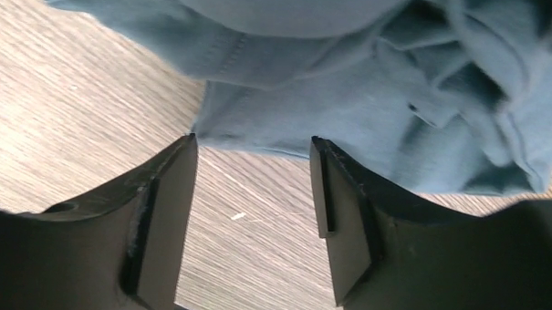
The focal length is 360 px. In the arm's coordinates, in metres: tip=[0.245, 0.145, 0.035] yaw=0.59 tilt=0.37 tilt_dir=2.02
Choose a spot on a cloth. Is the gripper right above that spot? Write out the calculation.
Cloth: pixel (372, 18)
Going straight down, the gripper lands at: (253, 126)
Gap right in the image: about 0.028 m
Gap up in the image: about 0.065 m
Image right, in the arm's axes = (cos(yaw), sin(yaw)) = (cos(0.59), sin(0.59)) = (0.831, 0.556)
Image up, in the arm's axes = (-sin(yaw), cos(yaw)) = (-0.556, 0.831)
Move = gap right * image right + gap up * image up = 0.028 * (0.831, 0.556) + 0.065 * (-0.556, 0.831) = (-0.013, 0.070) m
Goal = tip + move = (0.245, 0.145) + (-0.013, 0.070) = (0.232, 0.215) m
Distance to move = sqrt((-0.013)^2 + 0.070^2) = 0.071 m
Lined up (within 0.02 m)? 0.071 >= 0.02, so no
